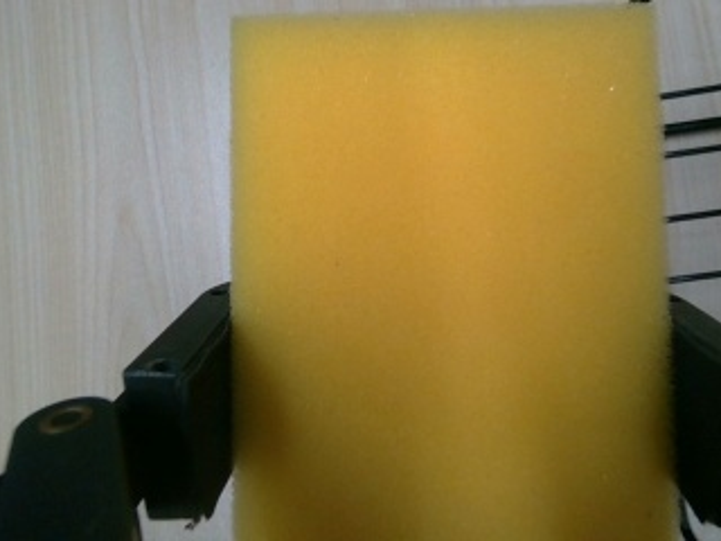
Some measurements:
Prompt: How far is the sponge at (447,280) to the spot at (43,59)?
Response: 21.6 cm

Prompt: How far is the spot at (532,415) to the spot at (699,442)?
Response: 2.2 cm

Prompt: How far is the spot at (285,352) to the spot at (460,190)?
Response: 3.3 cm

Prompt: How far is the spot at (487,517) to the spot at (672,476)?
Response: 2.7 cm

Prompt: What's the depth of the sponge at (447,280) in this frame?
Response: 6.6 cm

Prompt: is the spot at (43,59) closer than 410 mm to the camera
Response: yep

